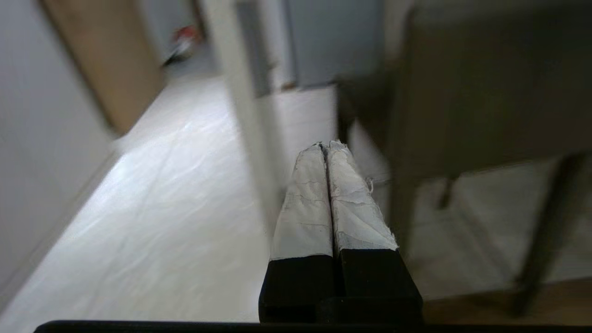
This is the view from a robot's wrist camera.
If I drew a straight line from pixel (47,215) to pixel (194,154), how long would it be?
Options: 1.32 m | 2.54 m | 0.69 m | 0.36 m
0.69 m

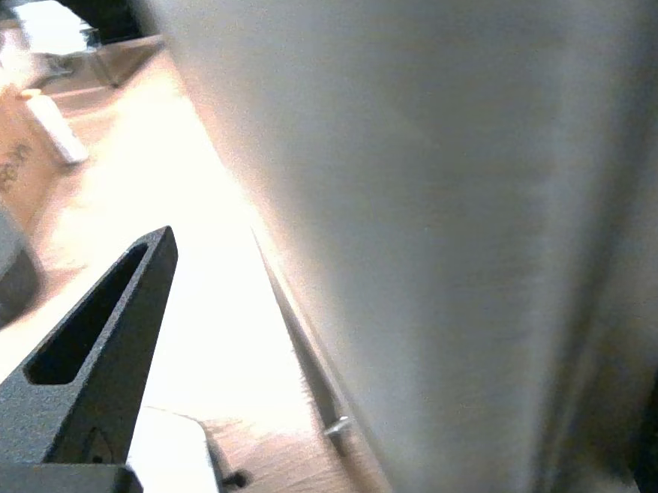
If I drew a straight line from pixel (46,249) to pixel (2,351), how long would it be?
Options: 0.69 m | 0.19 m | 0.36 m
0.36 m

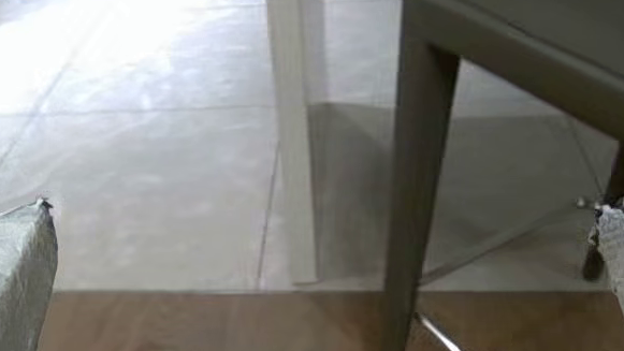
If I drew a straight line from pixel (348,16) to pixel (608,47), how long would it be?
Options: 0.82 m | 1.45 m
1.45 m

